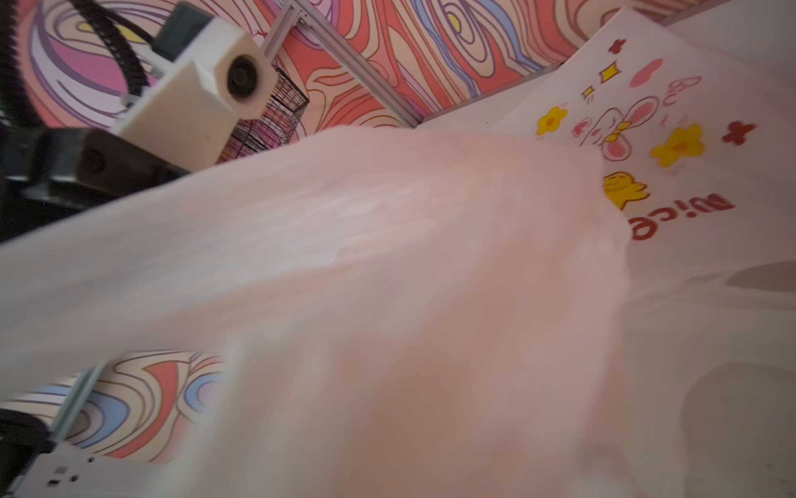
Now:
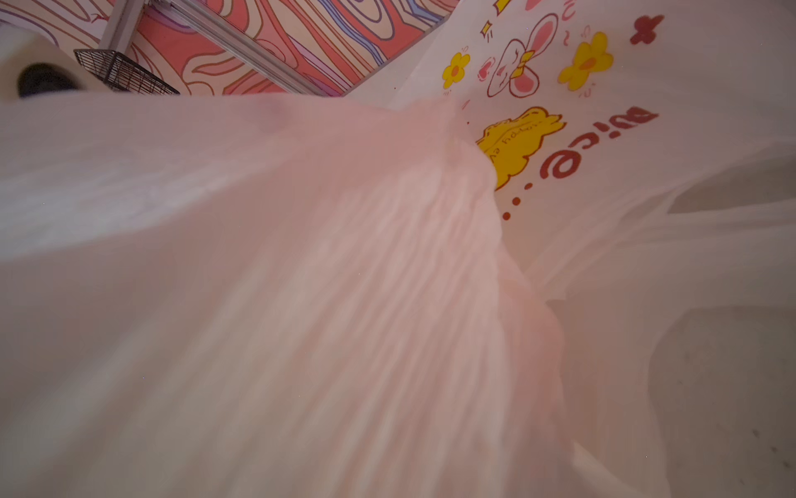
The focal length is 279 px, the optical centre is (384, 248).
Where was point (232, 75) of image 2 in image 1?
[342, 87]
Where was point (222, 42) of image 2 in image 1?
[340, 59]
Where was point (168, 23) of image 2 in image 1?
[304, 41]
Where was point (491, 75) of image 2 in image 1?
[585, 134]
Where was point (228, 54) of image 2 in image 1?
[343, 70]
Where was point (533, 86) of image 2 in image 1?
[625, 153]
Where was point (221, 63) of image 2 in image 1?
[336, 76]
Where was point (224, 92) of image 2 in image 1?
[334, 100]
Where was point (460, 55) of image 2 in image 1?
[558, 109]
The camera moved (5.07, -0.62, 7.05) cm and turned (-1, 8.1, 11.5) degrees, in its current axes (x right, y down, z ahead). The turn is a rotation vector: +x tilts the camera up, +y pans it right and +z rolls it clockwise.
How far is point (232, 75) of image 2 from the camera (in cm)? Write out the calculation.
Match in image 1: (342, 87)
Lens distortion: small, but non-square pixels can throw off triangulation
Depth ≈ 59.9 cm
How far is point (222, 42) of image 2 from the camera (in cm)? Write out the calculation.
Match in image 1: (340, 59)
Lens distortion: small, but non-square pixels can throw off triangulation
Depth ≈ 57.8 cm
